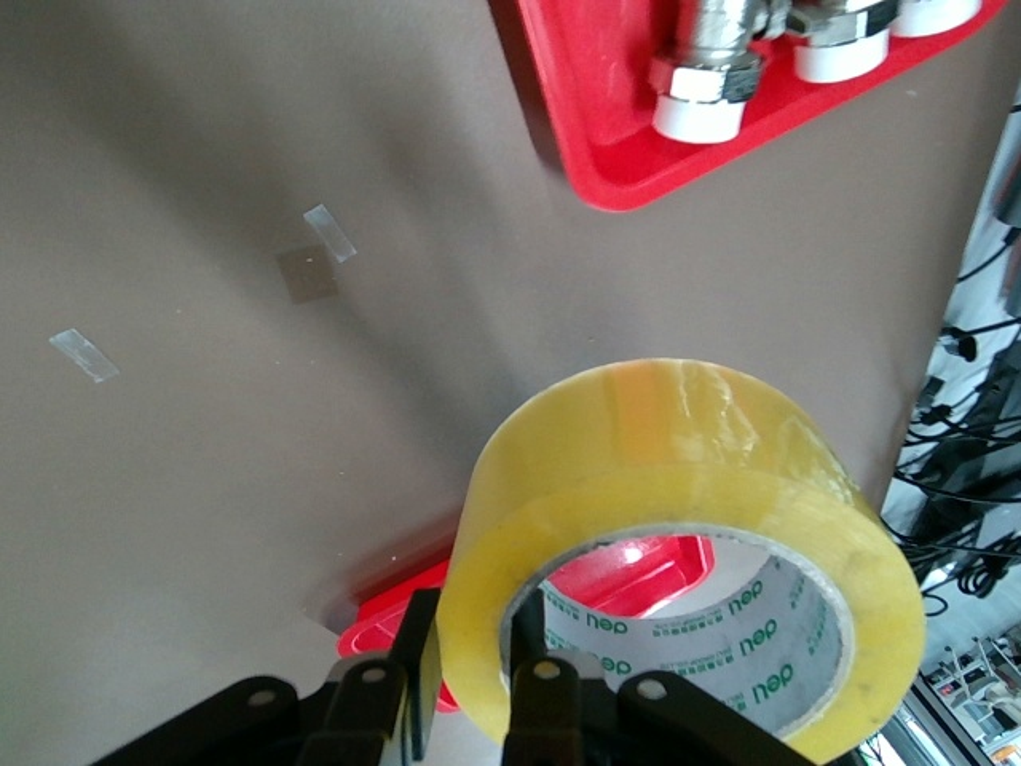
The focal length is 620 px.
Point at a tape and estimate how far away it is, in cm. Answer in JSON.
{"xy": [803, 629], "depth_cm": 16.4}
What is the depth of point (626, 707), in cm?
10.7
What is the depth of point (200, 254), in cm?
29.3
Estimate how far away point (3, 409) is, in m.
0.309
